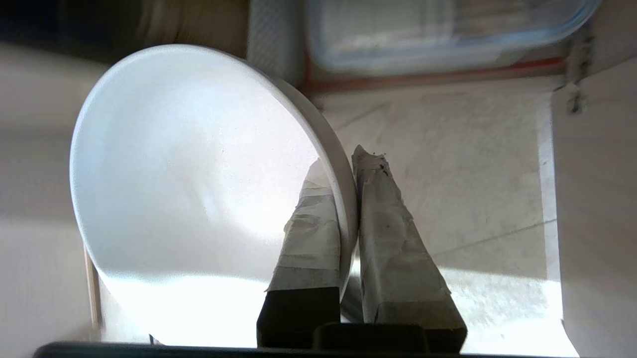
I need to know: is point 525,313 nearer the camera than point 28,318 is?
Yes.
distance camera point 426,131
(in millimetres)
654 mm.
So how much further back is point 62,252 than point 523,101, then? (in millimetres)
426 mm.
how far is it point 525,313 to point 28,318
(in millimetres)
1308 mm.
Depth ordering question: point 576,90 in front of point 487,52 relative to the camera?
No.
